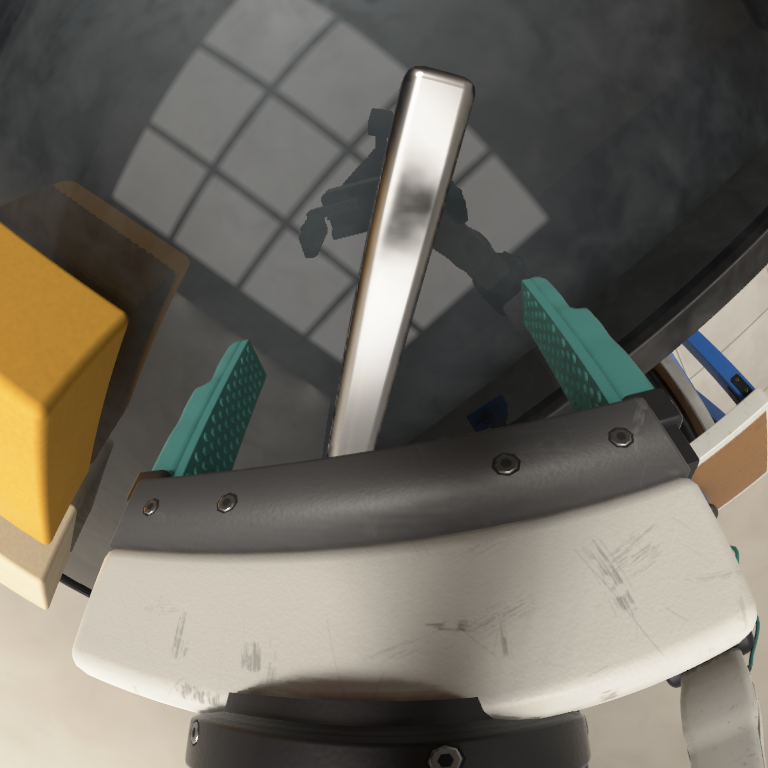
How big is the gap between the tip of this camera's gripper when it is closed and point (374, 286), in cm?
5.8

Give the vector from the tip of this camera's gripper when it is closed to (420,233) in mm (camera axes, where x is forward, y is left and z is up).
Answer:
(32, -18, 54)

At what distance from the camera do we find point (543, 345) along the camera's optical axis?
0.409 feet

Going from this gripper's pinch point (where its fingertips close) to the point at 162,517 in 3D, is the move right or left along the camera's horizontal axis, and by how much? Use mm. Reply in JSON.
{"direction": "left", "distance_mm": 45}

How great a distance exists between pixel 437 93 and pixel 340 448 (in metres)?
0.232

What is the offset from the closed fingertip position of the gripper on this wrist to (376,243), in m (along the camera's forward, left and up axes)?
(0.036, 0.004, 0.049)

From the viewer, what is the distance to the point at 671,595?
0.033 m

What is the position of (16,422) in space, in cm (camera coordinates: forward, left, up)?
(14.4, 20.4, -2.1)

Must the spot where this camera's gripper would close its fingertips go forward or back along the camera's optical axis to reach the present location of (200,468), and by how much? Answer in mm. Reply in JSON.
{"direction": "back", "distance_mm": 47}

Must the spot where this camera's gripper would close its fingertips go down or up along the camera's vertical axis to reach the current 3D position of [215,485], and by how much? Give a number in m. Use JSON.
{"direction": "down", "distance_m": 0.042}

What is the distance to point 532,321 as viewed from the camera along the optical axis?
0.439ft

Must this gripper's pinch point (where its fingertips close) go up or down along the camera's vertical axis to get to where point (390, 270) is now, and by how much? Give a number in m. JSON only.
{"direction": "up", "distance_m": 0.037}

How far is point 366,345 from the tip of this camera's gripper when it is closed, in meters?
0.073

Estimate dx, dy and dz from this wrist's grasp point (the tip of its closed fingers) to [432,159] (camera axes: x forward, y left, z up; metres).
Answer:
(0.008, -0.022, 0.084)

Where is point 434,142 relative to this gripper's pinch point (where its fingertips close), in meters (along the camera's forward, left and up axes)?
(0.003, -0.023, 0.090)

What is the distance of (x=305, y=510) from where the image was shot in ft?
0.200

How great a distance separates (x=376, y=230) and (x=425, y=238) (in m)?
0.025

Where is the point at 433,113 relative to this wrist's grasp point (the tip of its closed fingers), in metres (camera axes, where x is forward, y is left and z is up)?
(-0.006, -0.022, 0.102)

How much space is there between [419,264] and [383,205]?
37 mm

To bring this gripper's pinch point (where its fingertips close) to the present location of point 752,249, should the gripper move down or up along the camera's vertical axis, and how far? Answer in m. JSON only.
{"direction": "up", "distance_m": 0.079}
